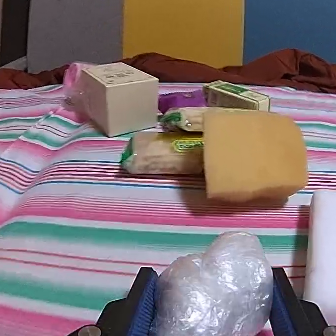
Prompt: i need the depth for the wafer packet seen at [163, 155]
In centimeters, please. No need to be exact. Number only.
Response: 22

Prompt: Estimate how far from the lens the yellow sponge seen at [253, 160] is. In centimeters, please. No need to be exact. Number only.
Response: 18

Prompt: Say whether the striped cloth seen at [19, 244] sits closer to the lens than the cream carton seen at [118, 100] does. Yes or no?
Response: yes

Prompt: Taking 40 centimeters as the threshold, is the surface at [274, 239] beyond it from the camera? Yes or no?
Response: no

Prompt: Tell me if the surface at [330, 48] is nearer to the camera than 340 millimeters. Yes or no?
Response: no

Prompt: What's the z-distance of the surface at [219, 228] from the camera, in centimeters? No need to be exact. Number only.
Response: 18

